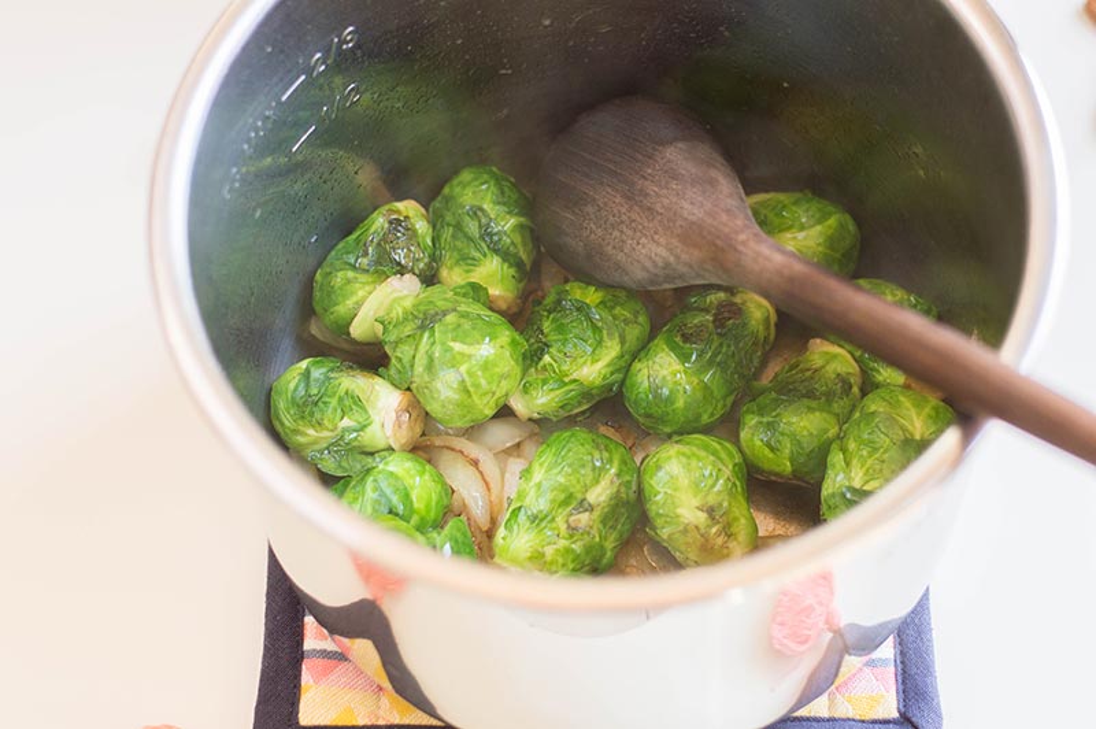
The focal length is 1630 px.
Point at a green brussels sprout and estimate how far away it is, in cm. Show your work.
Position in the image: (341, 414)
Opposite edges: (270, 399), (421, 430)
Span in pixels = sqrt((421 - 270)^2 + (430 - 399)^2) = 154 px
Actual span ≈ 3.8 cm
Distance = focal length * actual span / span in pixels = 1630 * 3.8 / 154 = 40.2 cm
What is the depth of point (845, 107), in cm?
41.9
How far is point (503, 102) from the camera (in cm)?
44.4
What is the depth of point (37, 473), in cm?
43.1
